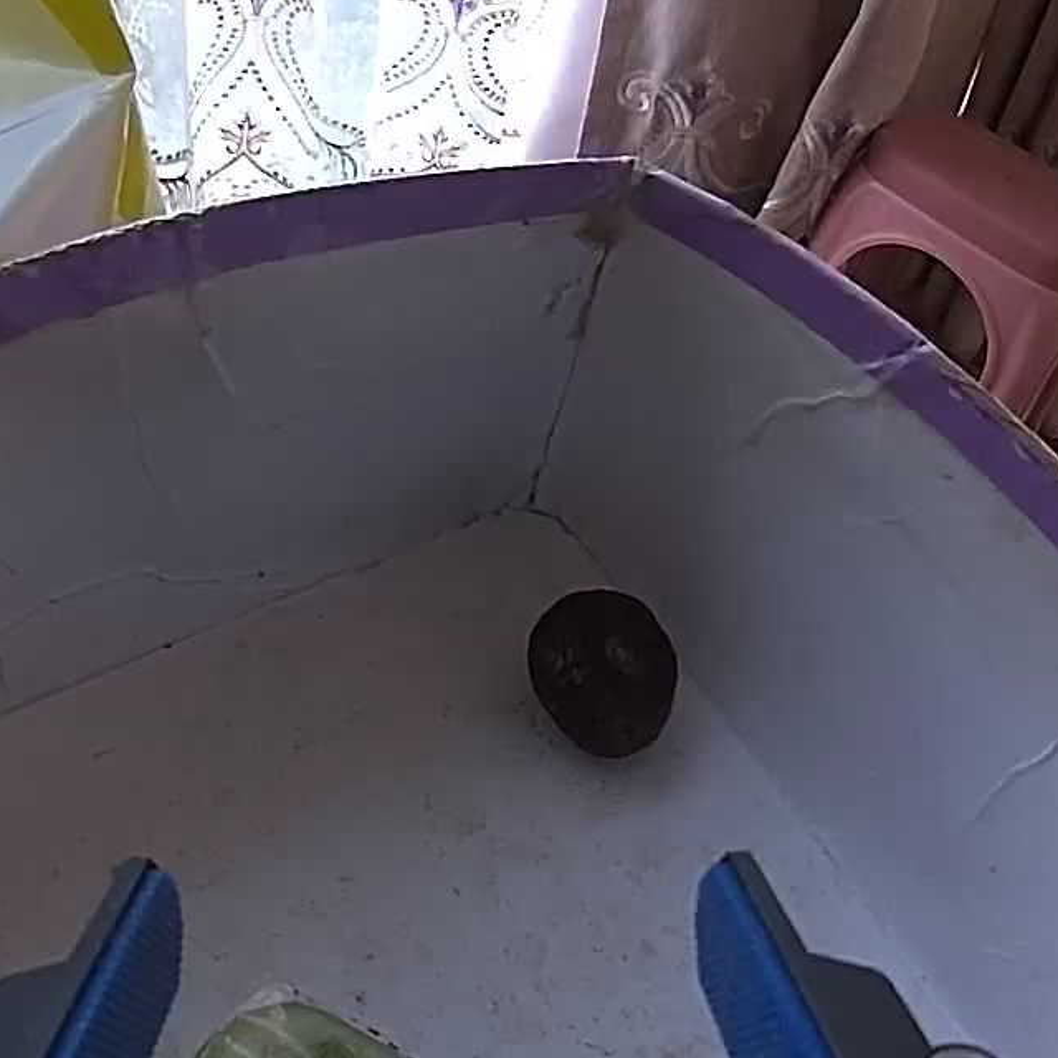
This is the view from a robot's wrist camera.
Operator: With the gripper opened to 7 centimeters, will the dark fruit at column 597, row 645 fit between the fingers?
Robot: yes
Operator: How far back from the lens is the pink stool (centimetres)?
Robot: about 80.6 centimeters
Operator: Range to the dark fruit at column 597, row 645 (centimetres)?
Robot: about 23.9 centimeters
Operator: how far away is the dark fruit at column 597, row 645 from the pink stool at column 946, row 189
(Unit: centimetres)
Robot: about 82.3 centimeters
